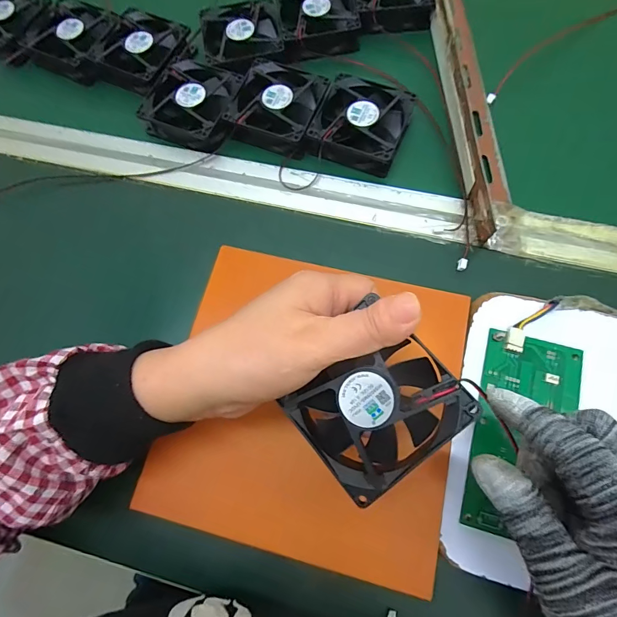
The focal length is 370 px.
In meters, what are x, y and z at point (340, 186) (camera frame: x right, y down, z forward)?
(0.029, -0.112, 0.342)

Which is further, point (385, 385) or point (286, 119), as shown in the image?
point (286, 119)

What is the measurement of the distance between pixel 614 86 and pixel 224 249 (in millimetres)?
487

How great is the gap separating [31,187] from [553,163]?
0.611 m

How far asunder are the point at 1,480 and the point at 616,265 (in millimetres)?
439

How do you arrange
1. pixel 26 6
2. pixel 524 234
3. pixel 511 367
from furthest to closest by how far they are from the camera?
pixel 26 6, pixel 524 234, pixel 511 367

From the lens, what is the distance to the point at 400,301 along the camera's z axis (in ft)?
0.588

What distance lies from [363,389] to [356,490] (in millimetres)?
52

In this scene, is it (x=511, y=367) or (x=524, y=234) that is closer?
(x=511, y=367)

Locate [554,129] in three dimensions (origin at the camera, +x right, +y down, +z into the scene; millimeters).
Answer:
(314, -229, 476)

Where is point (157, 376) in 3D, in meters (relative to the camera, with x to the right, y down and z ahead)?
(-0.072, 0.032, 0.177)

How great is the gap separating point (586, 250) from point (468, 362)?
147 millimetres

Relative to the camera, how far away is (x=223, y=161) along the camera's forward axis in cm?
35.6

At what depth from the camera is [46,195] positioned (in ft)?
1.318

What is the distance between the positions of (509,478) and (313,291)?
0.135 meters

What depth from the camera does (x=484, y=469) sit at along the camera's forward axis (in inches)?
7.51

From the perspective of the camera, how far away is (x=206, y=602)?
21.7 centimetres

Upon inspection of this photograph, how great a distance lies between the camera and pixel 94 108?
43.9 centimetres

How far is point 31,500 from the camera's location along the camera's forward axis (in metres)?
0.193

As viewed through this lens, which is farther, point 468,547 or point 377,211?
point 377,211

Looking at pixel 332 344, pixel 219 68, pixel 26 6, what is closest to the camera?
pixel 332 344

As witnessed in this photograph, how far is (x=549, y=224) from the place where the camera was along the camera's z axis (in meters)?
0.319

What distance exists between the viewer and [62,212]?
0.437 metres
